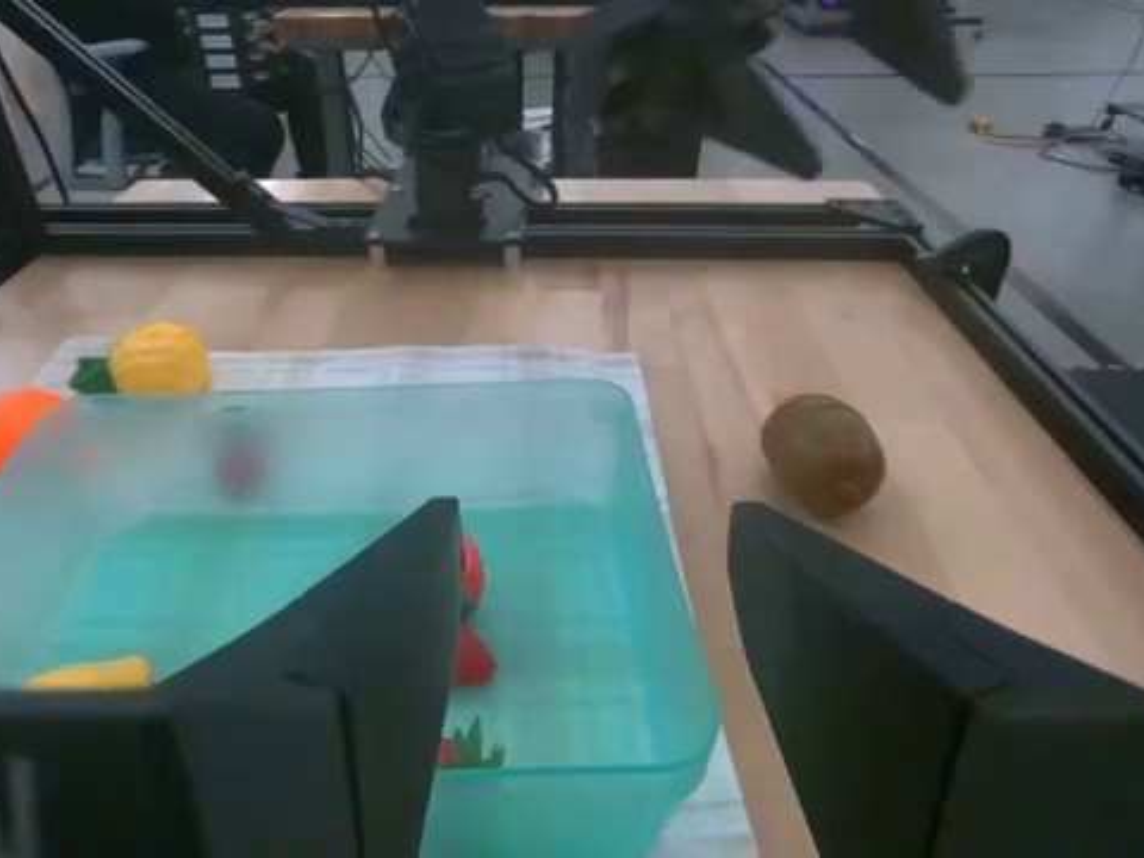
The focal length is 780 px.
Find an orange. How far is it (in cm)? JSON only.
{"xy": [1, 420], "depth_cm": 38.2}
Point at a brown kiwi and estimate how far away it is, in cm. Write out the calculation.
Pixel: (821, 449)
Opposite edges: (795, 396), (852, 511)
Size in the image = sqrt((852 - 795)**2 + (511 - 396)**2) = 128 px
Real size ~ 6.2 cm
Distance = focal length * real size / size in the image = 780 * 6.2 / 128 = 37.8 cm
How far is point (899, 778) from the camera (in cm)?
6.7
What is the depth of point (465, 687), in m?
0.297
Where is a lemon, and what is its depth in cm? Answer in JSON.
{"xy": [160, 358], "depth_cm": 42.8}
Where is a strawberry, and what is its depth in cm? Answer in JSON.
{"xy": [482, 666], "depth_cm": 28.8}
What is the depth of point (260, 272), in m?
0.613
